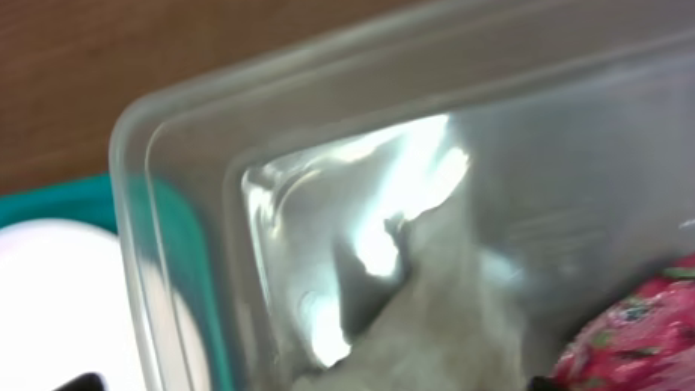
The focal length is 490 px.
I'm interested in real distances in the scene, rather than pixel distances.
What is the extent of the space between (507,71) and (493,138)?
0.03 meters

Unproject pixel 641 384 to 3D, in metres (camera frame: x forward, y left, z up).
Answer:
(0.211, -0.124, -0.080)

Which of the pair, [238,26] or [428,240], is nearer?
[428,240]

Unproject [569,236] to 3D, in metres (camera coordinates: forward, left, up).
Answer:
(0.240, -0.105, -0.020)

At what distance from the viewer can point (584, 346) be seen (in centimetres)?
21.7

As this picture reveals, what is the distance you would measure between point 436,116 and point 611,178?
0.09 meters

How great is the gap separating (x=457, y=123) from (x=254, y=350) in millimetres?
158

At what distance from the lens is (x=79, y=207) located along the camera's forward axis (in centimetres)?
27.0

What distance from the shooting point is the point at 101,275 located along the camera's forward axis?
0.26 m

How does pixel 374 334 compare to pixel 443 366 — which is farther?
pixel 374 334

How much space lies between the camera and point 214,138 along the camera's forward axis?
217 mm

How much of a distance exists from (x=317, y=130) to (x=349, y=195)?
3.7cm

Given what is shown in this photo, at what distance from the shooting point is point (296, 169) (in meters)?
0.26

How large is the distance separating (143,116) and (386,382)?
0.16 meters

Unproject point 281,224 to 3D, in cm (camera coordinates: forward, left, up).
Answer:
(26.0, 3.6, -1.5)

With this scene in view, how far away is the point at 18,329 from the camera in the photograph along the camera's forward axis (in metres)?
0.27

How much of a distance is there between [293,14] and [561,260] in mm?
189

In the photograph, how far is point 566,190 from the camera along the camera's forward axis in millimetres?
242

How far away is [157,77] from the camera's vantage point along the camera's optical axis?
11.10 inches

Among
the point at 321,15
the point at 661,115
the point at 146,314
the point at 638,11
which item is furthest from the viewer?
the point at 321,15

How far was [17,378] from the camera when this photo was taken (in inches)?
10.53

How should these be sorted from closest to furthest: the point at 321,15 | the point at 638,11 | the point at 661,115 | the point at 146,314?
the point at 146,314
the point at 638,11
the point at 661,115
the point at 321,15

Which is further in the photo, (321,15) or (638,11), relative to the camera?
(321,15)
